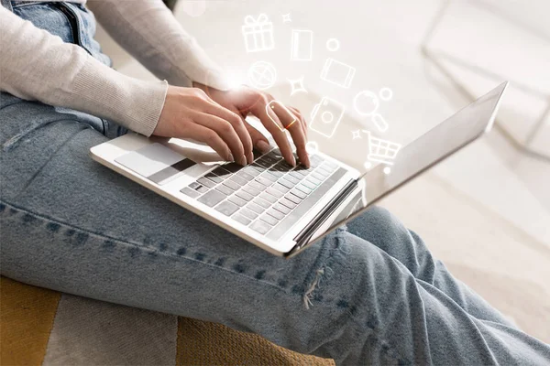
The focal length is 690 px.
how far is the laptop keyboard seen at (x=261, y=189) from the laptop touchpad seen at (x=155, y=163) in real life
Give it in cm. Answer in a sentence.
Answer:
The actual distance between the laptop touchpad seen at (x=155, y=163) and the laptop keyboard seen at (x=261, y=189) is close to 11.4 centimeters.
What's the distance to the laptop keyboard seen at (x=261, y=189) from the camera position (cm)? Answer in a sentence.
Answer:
The laptop keyboard seen at (x=261, y=189) has a depth from the camera of 70.0 centimeters.
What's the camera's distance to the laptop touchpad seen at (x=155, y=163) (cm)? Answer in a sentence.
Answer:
The range from the camera to the laptop touchpad seen at (x=155, y=163) is 65.4 centimeters.
